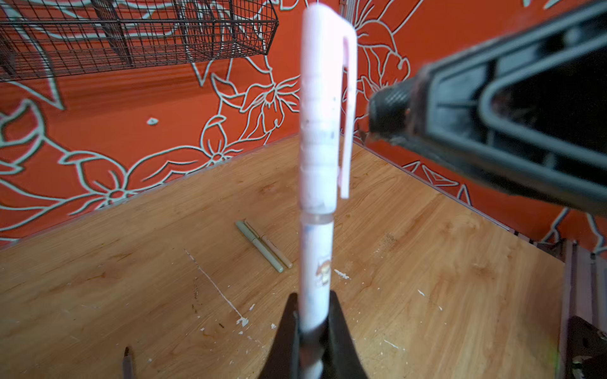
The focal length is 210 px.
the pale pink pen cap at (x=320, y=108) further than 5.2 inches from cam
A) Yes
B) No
B
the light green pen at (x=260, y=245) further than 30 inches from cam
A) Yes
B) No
B
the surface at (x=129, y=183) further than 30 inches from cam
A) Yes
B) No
B
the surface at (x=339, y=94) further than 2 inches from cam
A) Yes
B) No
A
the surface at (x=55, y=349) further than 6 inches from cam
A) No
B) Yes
B
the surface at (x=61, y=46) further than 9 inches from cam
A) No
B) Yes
B
